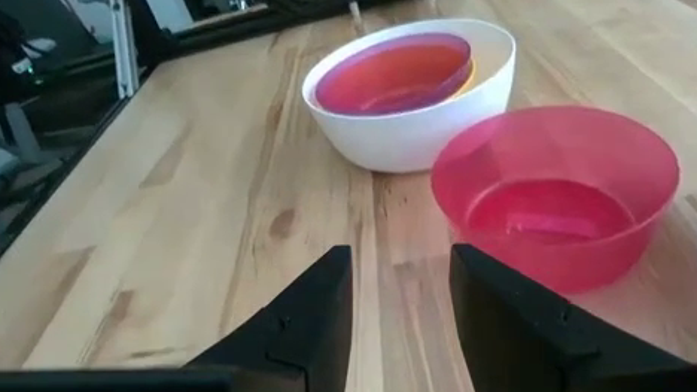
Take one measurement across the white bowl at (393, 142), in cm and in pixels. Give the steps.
Physical size: about 15.4 cm
Opposite edges: (333, 145), (493, 26)
Size in the image = sqrt((493 - 333)^2 + (145 - 26)^2) = 199 px
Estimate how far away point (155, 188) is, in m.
0.42
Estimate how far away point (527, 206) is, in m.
0.29
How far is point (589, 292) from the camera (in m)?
0.23
